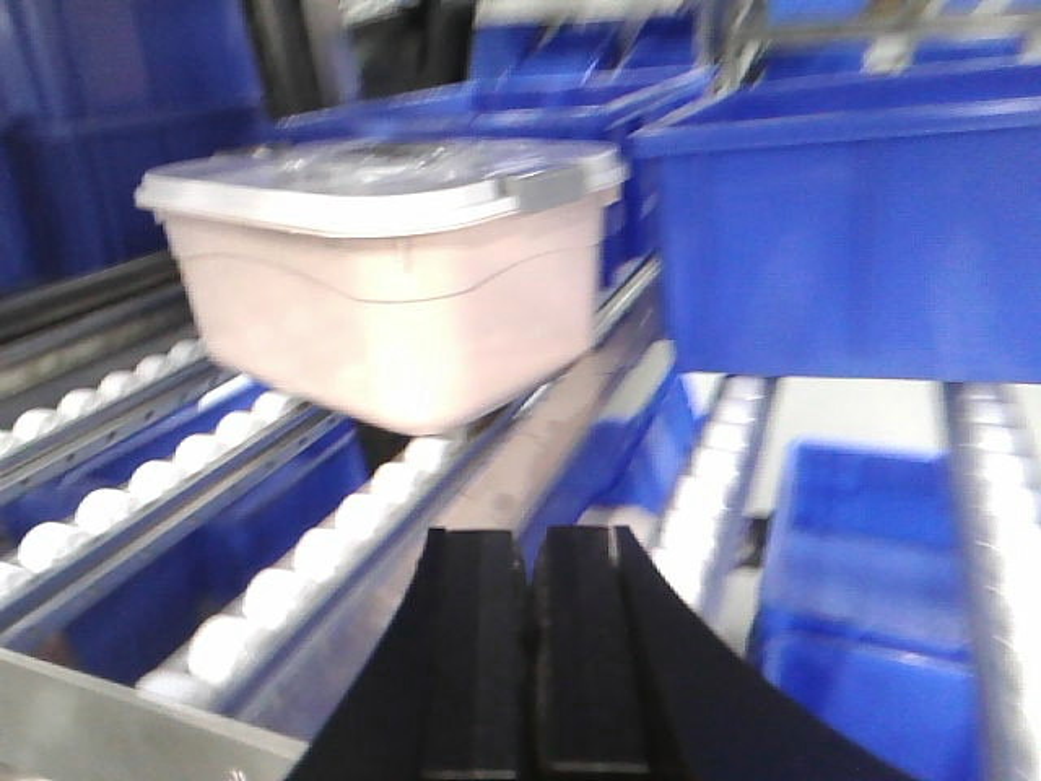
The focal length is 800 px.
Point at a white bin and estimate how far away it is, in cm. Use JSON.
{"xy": [391, 261], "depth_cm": 42.8}
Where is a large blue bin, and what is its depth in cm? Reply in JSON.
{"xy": [846, 212], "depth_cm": 48.3}
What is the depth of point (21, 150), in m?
0.873
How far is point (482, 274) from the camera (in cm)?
45.1
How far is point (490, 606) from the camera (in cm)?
9.4
